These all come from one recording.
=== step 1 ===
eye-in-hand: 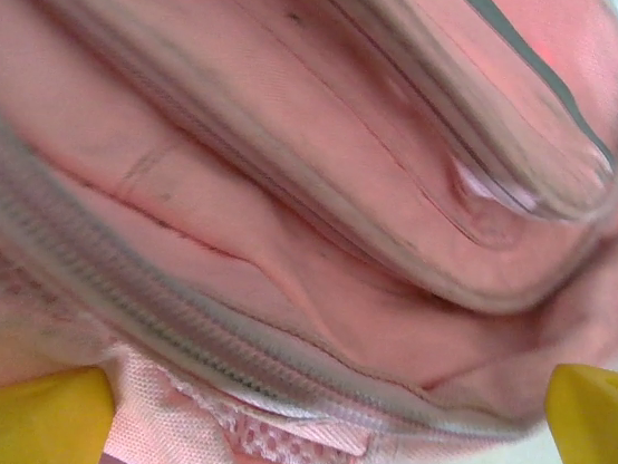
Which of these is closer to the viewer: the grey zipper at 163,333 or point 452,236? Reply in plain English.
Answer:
Looking at the grey zipper at 163,333 and point 452,236, the camera sits closer to the grey zipper at 163,333.
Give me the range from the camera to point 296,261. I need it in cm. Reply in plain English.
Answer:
Seen from the camera, point 296,261 lies at a depth of 11.0 cm.
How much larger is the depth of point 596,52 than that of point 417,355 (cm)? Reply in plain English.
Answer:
Point 596,52 is more remote from the camera than point 417,355 by 4.8 cm.
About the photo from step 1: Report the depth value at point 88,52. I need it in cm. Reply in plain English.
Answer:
The depth of point 88,52 is 9.5 cm.
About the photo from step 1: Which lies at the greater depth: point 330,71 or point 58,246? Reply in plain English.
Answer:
Given point 330,71 and point 58,246, the farther one from the lens is point 330,71.
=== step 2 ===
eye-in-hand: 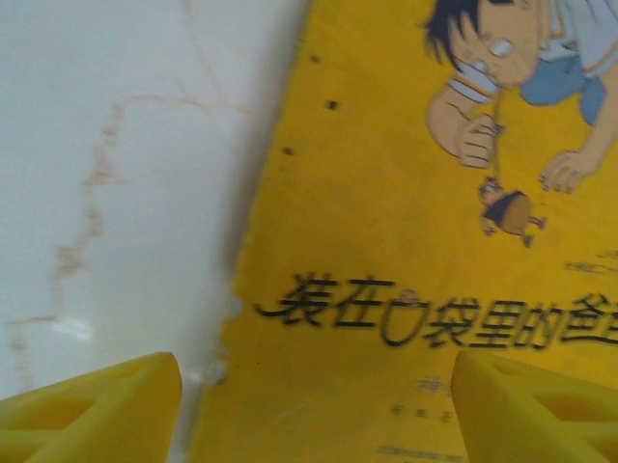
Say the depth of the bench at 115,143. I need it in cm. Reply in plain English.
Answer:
Along the camera's viewing axis, the bench at 115,143 is 9.4 cm out.
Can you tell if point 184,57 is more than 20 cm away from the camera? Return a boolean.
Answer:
False
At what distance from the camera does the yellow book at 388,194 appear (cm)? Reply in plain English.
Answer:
The photo places the yellow book at 388,194 at a depth of 10.2 cm.
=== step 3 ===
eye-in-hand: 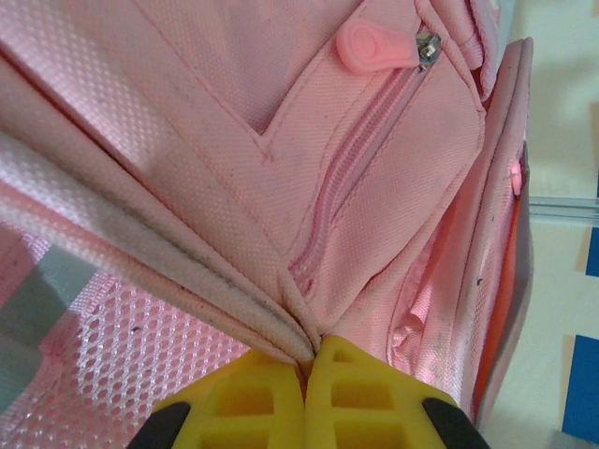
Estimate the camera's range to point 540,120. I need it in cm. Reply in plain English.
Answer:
In camera coordinates, point 540,120 has a depth of 56.0 cm.
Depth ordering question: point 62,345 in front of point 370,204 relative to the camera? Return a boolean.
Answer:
True
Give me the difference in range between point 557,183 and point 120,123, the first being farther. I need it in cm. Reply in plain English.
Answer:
The extra depth of point 557,183 over point 120,123 is 61.1 cm.
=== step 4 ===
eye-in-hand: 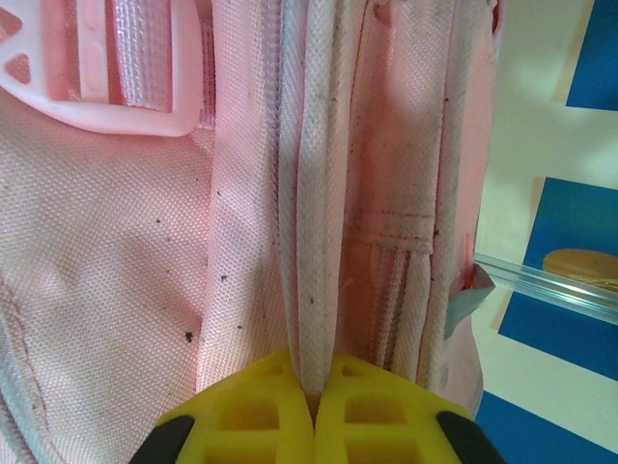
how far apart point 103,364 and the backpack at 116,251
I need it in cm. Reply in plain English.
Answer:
Point 103,364 and the backpack at 116,251 sit about 3.1 cm from each other.
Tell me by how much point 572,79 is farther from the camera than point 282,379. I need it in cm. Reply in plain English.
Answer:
The range offset of point 572,79 beyond point 282,379 is 35.2 cm.
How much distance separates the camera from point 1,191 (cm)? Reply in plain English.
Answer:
From the lens, point 1,191 is about 8.5 cm away.
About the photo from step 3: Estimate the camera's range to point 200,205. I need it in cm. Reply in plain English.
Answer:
From where the picture was taken, point 200,205 is about 7.0 cm away.
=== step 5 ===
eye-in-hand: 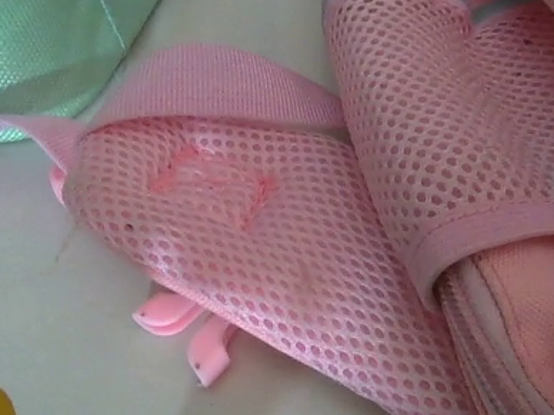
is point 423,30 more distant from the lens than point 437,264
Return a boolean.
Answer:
True
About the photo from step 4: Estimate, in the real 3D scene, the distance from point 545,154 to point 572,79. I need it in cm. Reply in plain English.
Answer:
The distance separating point 545,154 and point 572,79 is roughly 11.9 cm.
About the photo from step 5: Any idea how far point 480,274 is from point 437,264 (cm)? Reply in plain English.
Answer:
Straight-line distance, point 480,274 to point 437,264: 0.9 cm.
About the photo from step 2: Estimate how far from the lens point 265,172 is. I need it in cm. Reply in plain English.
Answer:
Point 265,172 appears at a camera distance of 9.6 cm.
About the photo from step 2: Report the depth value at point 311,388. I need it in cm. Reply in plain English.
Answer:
Point 311,388 has a depth from the camera of 10.6 cm.
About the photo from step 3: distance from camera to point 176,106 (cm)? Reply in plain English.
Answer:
The distance between the lens and point 176,106 is 6.7 cm.
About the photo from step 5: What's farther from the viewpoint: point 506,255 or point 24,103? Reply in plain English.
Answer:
Given point 506,255 and point 24,103, the farther one from the lens is point 24,103.
